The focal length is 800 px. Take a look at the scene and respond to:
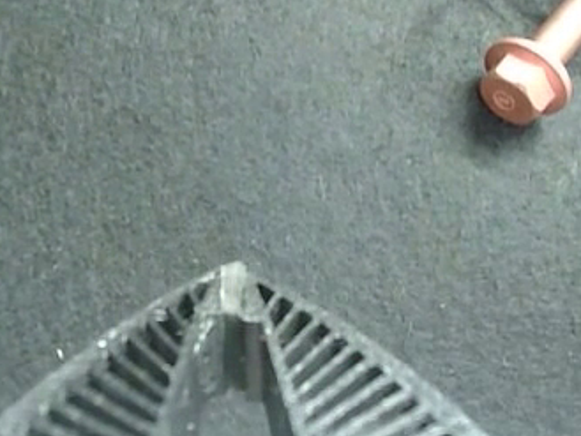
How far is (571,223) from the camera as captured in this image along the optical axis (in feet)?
0.54

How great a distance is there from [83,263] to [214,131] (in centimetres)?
3.7

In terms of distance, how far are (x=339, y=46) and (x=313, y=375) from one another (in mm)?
89

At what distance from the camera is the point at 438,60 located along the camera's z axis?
172 millimetres

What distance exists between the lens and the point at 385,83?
17.0 centimetres

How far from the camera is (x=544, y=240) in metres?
0.16

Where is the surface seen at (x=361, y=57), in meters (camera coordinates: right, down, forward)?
(0.015, -0.035, 0.171)

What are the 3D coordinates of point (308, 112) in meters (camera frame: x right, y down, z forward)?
(0.004, -0.022, 0.167)

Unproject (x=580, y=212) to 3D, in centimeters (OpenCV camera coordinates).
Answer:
(6.0, -0.1, 16.5)

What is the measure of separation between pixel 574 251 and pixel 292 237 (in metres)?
0.06

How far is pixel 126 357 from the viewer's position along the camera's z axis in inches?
4.05

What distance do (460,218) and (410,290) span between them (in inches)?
0.72

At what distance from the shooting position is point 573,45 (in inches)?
6.56

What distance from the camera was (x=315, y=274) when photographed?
0.16 m

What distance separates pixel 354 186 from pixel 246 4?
47 mm

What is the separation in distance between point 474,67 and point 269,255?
0.200 ft

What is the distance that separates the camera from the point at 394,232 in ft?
0.53

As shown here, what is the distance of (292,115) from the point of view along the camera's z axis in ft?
0.55
